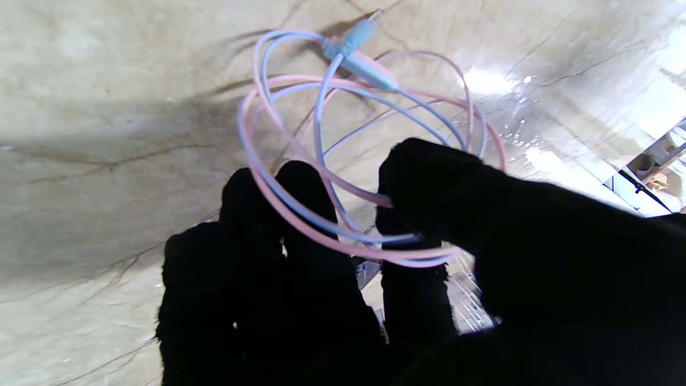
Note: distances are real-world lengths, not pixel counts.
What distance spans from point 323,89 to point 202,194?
0.079 metres

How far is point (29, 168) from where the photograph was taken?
0.323 ft

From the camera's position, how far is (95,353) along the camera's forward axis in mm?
205

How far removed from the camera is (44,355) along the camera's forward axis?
0.588 feet

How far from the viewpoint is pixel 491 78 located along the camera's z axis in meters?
0.185

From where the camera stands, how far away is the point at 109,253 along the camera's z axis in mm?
144

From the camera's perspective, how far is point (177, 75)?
10.0 centimetres

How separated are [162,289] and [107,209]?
0.275ft

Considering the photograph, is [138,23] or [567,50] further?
[567,50]

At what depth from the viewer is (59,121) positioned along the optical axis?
0.093m

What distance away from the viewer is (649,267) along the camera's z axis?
4.5cm

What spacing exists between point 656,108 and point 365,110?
0.549 meters

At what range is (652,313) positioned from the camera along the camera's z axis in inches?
1.71

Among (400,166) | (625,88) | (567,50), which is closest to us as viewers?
(400,166)

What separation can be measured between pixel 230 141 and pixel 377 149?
9.0 centimetres

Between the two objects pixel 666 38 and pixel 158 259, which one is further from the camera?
pixel 666 38

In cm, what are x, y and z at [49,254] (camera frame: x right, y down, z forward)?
(-13.0, 2.7, 12.7)

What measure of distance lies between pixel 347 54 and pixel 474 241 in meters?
0.089

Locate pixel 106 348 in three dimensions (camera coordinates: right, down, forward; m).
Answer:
(-0.170, 0.112, 0.208)

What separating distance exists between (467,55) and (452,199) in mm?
124

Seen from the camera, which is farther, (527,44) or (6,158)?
(527,44)

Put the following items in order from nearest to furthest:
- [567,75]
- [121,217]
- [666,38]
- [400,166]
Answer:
1. [400,166]
2. [121,217]
3. [567,75]
4. [666,38]

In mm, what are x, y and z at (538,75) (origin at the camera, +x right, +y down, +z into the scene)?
(142, -85, 210)
